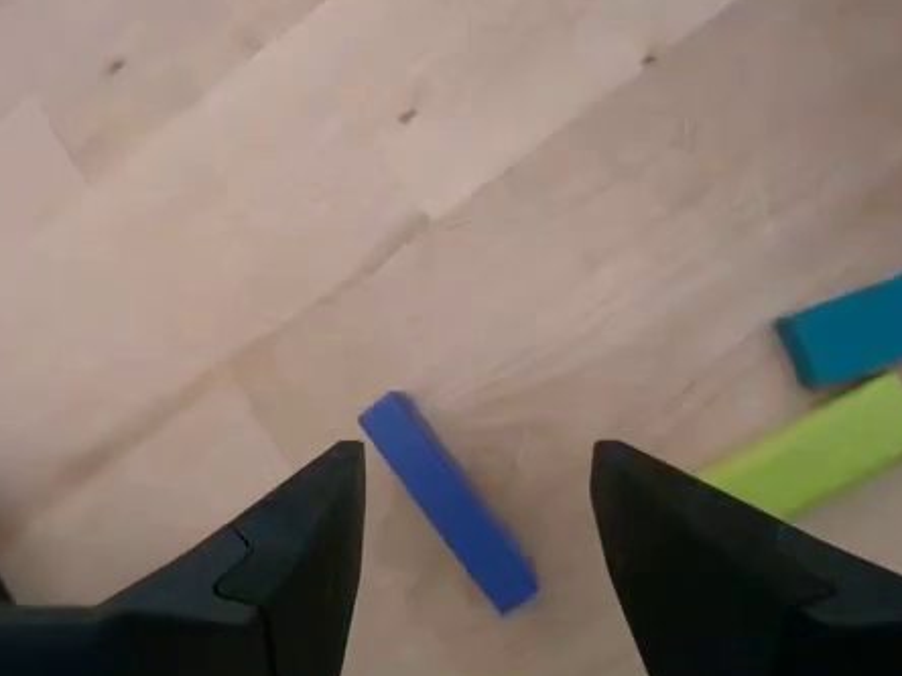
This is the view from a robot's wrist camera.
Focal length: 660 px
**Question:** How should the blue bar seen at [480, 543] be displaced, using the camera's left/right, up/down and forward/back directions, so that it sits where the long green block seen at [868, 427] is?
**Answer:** 11.7 cm right, 3.6 cm up, 0.5 cm back

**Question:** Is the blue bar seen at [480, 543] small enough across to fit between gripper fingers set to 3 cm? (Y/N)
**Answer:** Y

